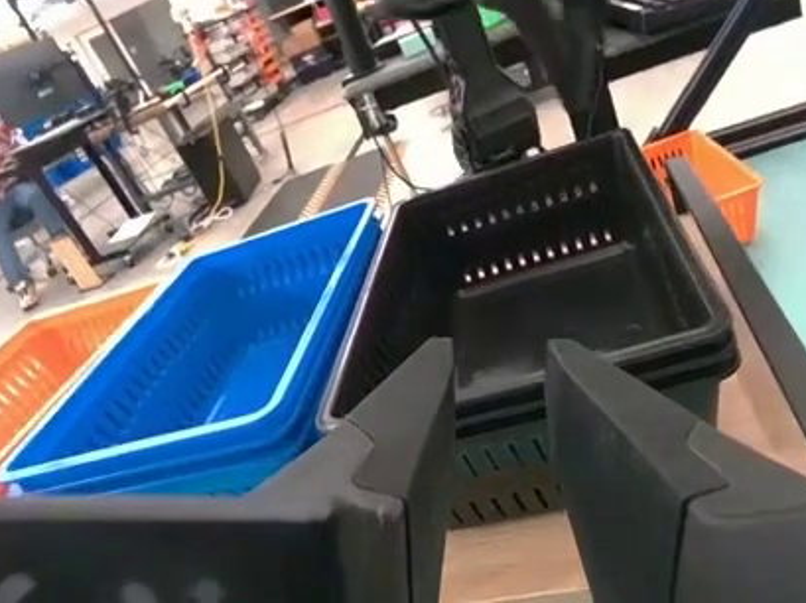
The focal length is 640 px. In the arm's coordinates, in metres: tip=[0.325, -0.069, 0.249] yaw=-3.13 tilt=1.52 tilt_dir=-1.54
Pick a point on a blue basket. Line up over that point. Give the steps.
Blue basket: at (265, 337)
Spot straight below the gripper: below the picture
Offset right in the picture ~ -0.142 m
Offset up in the picture ~ 0.214 m
Picture right, in the arm's axes = (cos(yaw), sin(yaw)) = (cos(-3.13), sin(-3.13)) = (-1.000, -0.012)
Picture up, in the arm's axes = (-sin(yaw), cos(yaw)) = (0.012, -1.000)
Move = offset right * picture right + offset up * picture up = -0.142 * (-1.000, -0.012) + 0.214 * (0.012, -1.000) = (0.145, -0.212) m
New position = tip + move = (0.325, -0.069) + (0.145, -0.212) = (0.470, -0.281) m
Length of the move = sqrt(0.145**2 + (-0.212)**2) = 0.257 m
Lined up before moving (within 0.02 m)? 0.257 >= 0.02, so no
